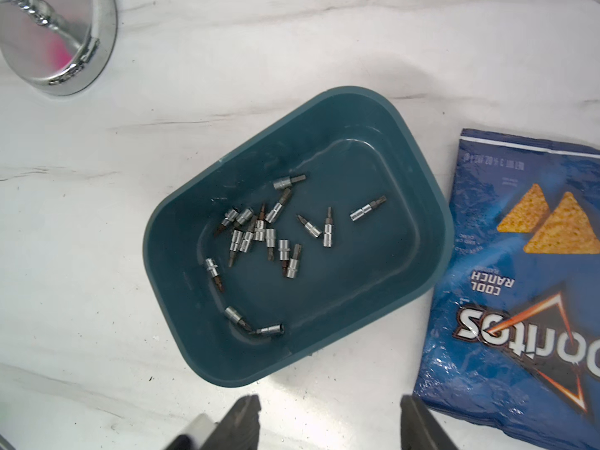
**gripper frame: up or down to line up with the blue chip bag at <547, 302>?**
Down.

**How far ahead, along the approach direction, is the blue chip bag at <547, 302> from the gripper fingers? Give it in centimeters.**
13cm.

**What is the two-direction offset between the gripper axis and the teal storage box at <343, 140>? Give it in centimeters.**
1cm to the right, then 6cm up.

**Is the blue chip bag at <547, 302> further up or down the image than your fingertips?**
Up.

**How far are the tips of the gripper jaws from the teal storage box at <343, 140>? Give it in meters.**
0.24m.

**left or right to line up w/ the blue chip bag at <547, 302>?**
Right.

